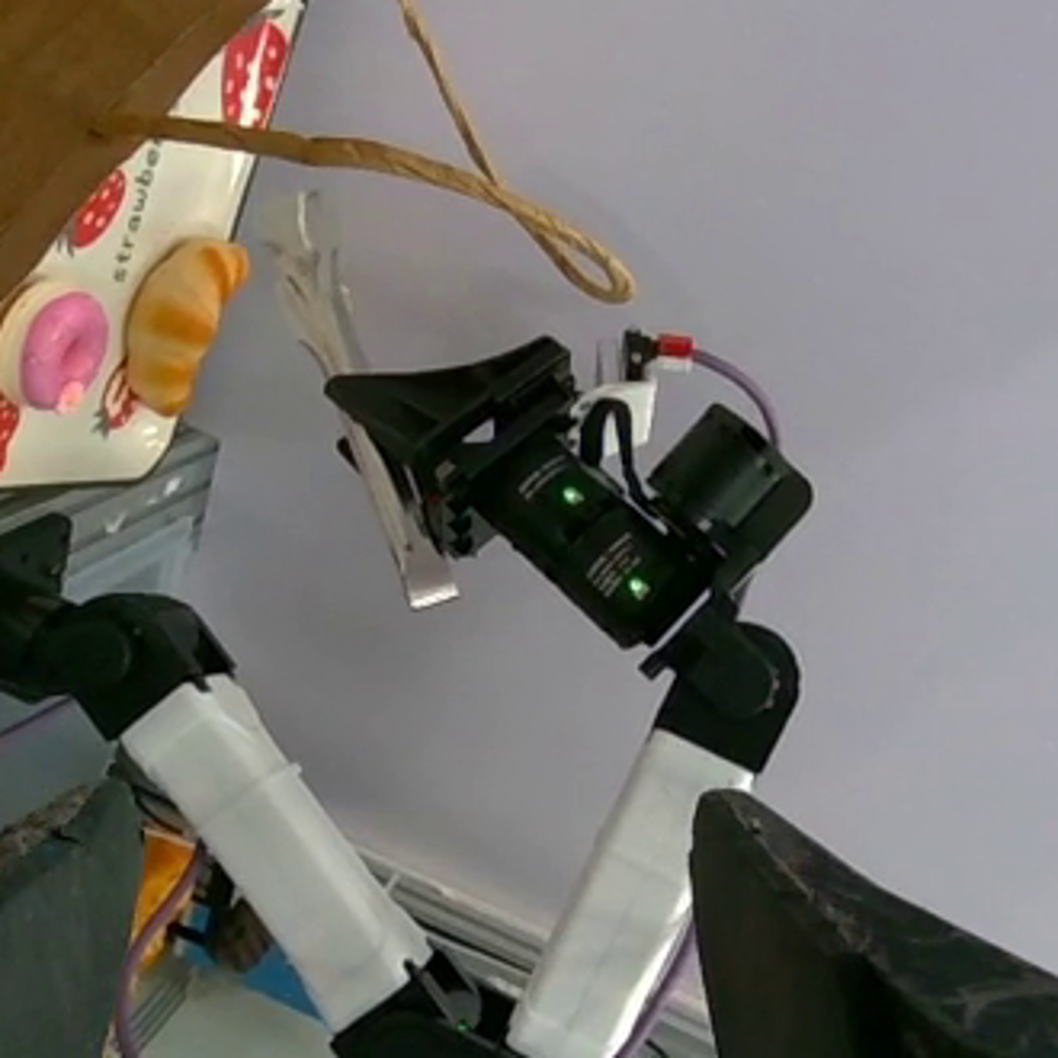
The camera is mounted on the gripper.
Q: Scanning this image left to right, as in English, would you reach the pink doughnut before or after the centre?
A: before
Q: Moving sideways at a steady speed, the pink doughnut would exit the picture slowest by heading which way, right or left?
A: right
